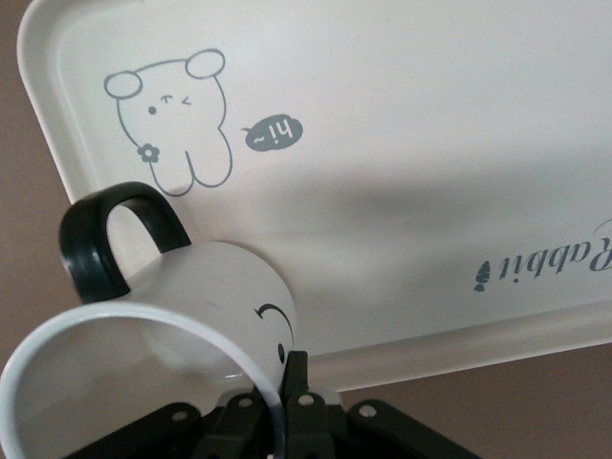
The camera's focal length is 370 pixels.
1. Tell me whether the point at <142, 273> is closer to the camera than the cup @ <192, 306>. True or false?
False.
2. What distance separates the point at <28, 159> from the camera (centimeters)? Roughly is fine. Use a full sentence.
In camera coordinates, the point at <28, 159> has a depth of 19 cm.
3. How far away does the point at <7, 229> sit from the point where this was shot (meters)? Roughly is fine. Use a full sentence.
Along the camera's viewing axis, the point at <7, 229> is 0.20 m out.
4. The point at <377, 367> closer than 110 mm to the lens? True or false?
False.
